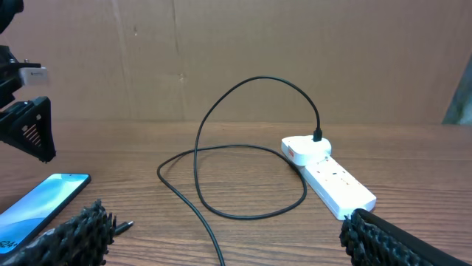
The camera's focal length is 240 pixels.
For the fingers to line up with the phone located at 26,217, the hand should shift 291 mm to the left.
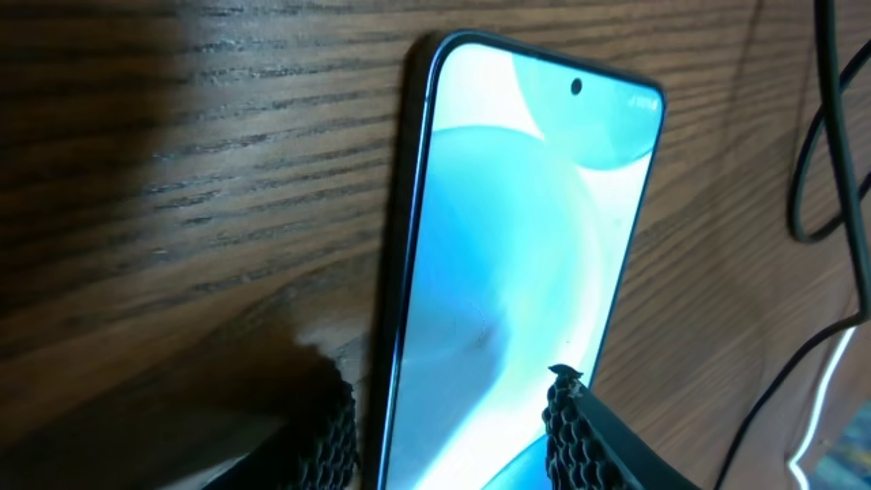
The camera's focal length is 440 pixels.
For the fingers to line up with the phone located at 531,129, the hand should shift 20 mm to the right.
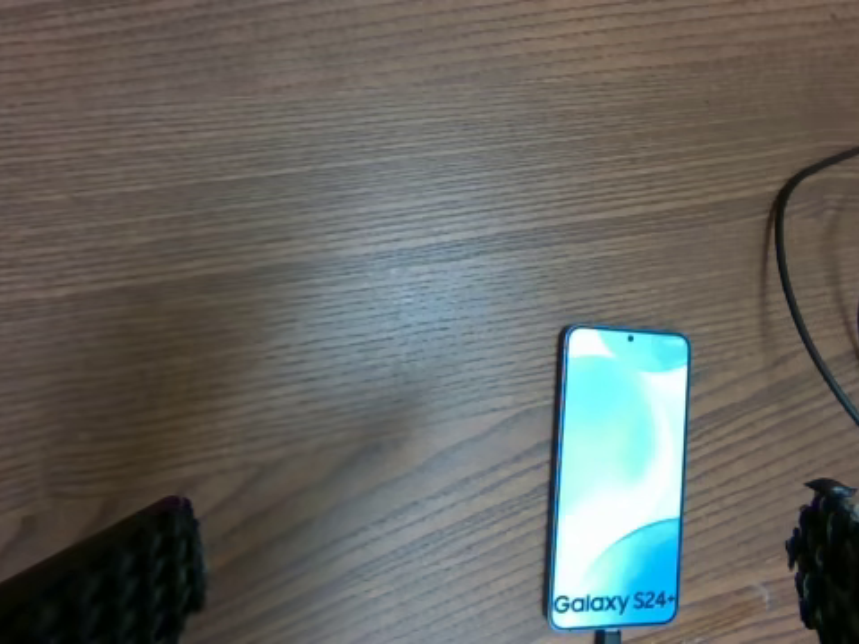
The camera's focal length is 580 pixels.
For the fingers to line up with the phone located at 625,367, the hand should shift 77 mm to the right.
